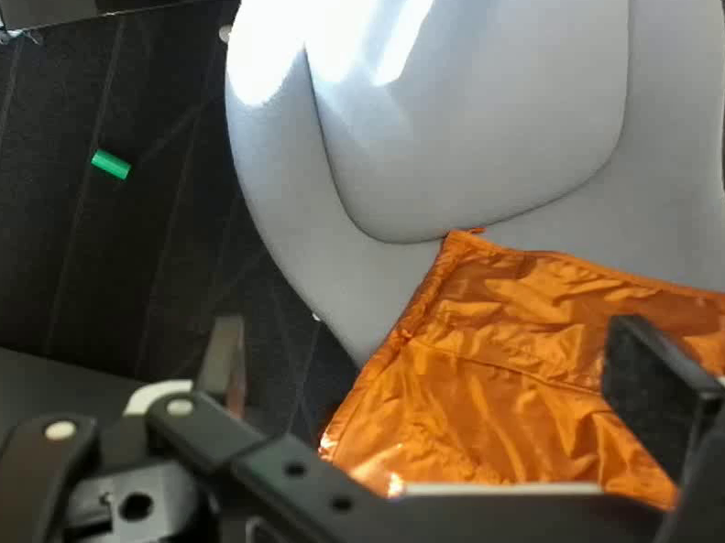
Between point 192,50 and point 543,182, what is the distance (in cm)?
49.9

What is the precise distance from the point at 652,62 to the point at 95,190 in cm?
65.6

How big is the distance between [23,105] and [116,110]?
0.114 metres

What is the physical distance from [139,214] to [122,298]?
4.66 inches

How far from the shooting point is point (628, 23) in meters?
0.563

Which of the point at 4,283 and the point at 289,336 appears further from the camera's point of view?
the point at 289,336

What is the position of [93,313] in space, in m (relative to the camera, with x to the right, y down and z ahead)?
(-0.366, 0.058, 0.886)

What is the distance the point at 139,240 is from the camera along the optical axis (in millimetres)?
885

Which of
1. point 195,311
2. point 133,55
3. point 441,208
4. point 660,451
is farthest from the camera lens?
point 195,311

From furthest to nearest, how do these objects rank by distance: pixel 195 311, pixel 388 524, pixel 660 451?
pixel 195 311 → pixel 660 451 → pixel 388 524

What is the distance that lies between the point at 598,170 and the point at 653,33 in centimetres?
11.9

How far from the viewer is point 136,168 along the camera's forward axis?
86.4 cm

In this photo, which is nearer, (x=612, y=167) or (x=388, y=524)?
(x=388, y=524)

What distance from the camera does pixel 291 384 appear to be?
98.7 centimetres

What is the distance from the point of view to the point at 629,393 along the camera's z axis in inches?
6.19

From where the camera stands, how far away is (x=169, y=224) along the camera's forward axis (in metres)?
0.891

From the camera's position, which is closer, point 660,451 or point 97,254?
point 660,451

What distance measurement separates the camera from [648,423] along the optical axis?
0.148 metres

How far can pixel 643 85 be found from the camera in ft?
1.934

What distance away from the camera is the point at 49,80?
2.663ft

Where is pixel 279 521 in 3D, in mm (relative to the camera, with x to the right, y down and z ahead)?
(-11, 32, 87)

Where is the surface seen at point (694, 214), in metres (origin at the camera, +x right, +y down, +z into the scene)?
(0.289, -0.050, 0.618)

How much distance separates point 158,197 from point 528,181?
50.5 centimetres
